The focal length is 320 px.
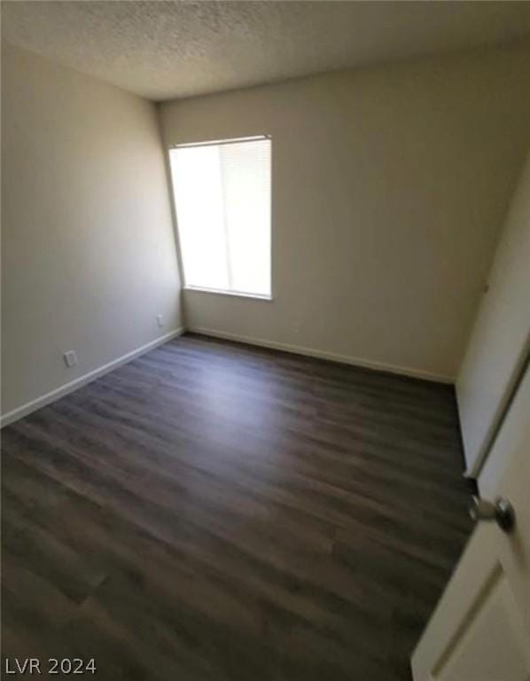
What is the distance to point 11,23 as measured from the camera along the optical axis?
5.33 ft

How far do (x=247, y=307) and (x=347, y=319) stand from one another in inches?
40.7

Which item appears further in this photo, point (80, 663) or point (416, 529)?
point (416, 529)

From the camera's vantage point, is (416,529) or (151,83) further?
(151,83)

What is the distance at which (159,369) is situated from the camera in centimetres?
295

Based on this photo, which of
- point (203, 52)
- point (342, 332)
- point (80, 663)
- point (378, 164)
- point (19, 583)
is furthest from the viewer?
point (342, 332)

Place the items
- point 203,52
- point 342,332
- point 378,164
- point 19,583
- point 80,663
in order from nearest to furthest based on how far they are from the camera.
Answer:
point 80,663 → point 19,583 → point 203,52 → point 378,164 → point 342,332

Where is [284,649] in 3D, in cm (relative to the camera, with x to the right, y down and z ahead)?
(7, 110, 112)

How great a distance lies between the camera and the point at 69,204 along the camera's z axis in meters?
2.34

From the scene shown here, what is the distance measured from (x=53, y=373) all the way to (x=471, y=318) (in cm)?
325

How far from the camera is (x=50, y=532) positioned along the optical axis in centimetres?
153

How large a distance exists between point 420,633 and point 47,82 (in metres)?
3.49

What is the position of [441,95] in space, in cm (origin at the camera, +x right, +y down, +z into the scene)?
(113, -156, 201)

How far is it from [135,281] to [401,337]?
2.47 meters

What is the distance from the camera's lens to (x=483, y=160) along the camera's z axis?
80.0 inches

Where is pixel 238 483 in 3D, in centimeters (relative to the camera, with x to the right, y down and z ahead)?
(-15, 80, 176)

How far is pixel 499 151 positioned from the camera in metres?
1.98

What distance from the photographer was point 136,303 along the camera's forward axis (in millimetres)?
3061

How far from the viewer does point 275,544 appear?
4.77ft

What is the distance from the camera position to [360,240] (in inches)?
100

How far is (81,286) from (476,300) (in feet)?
10.0

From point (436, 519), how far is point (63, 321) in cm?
279
